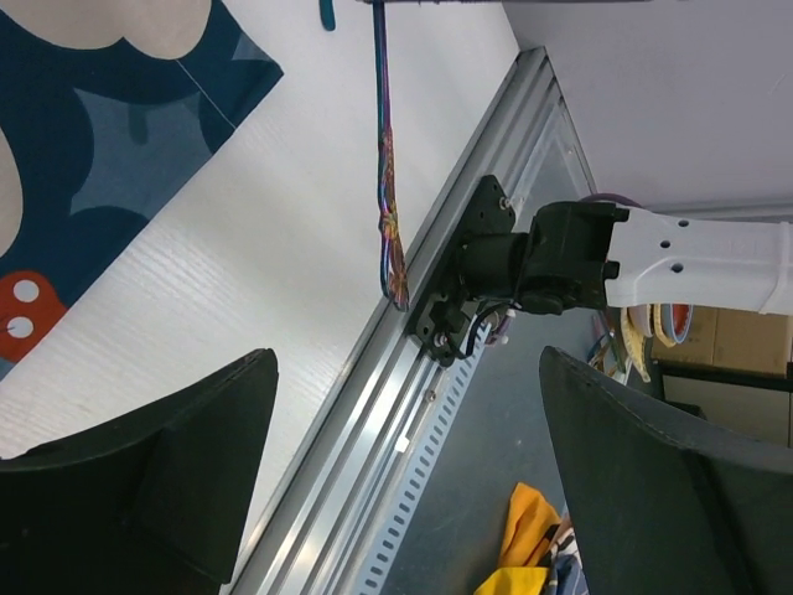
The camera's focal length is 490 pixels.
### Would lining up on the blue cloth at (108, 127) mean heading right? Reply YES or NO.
NO

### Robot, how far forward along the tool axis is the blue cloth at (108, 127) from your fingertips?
13.6 centimetres

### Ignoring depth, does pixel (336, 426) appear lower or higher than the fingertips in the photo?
lower

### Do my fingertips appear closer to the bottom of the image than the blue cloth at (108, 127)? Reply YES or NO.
YES

